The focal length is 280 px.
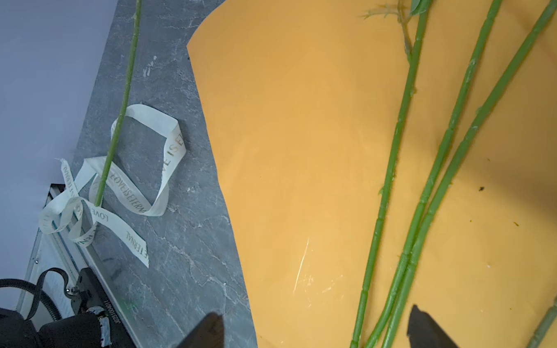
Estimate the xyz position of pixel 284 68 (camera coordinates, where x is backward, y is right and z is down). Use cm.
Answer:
(-26.2, 0.7, -9.4)

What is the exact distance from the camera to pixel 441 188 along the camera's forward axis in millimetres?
169

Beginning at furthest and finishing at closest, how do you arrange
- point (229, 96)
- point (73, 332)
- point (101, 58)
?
1. point (101, 58)
2. point (73, 332)
3. point (229, 96)

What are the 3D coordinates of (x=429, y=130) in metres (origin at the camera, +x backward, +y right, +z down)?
(-0.178, 0.105, -0.028)

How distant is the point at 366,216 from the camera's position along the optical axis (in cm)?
20.3

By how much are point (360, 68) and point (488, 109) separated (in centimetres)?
9.7

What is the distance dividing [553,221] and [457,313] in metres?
0.08

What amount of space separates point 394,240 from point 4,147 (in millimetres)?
643

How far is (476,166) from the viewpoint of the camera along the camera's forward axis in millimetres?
159

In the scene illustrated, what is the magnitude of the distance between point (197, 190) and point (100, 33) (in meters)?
0.37

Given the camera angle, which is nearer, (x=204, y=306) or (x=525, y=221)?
(x=525, y=221)

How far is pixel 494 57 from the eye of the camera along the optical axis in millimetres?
156

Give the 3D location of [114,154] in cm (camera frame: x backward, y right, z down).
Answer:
(-46.0, -24.5, -2.9)

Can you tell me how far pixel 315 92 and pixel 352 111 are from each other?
0.04 meters

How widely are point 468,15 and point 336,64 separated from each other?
0.10 m

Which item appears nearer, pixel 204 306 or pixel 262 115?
pixel 262 115

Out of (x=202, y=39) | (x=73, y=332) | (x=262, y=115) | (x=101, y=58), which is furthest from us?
(x=101, y=58)

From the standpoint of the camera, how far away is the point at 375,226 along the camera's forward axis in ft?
0.64

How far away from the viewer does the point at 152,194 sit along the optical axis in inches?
15.36

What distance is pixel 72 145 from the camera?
1.903ft

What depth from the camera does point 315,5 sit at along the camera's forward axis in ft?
0.80

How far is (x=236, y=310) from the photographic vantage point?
28.2cm

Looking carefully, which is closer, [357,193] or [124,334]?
[357,193]
